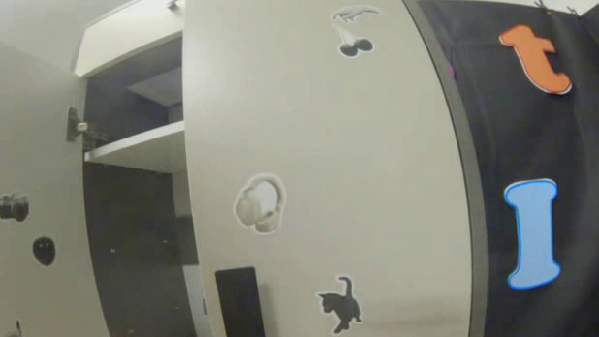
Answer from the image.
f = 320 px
Compute the depth of the spot at pixel x=470, y=33 in camera coordinates. Use centimeters. Digits only. -> 79.6
The spot at pixel x=97, y=321 vs the spot at pixel x=36, y=255: how much deeper into the scene is the first (centimeters)? Digits only. -> 6.0
What's the camera's distance to the spot at pixel x=36, y=137 (centimeters)? Digits only. -> 32.7
The spot at pixel x=94, y=33 further away than the spot at pixel x=95, y=262? Reply YES or NO. -> YES.
Using depth, how far is the spot at pixel x=95, y=262 from the spot at pixel x=36, y=255 (centimeters)? Digits only. -> 11.9
The spot at pixel x=194, y=308 is how far from the camera (centimeters)? Digits only. -> 62.5
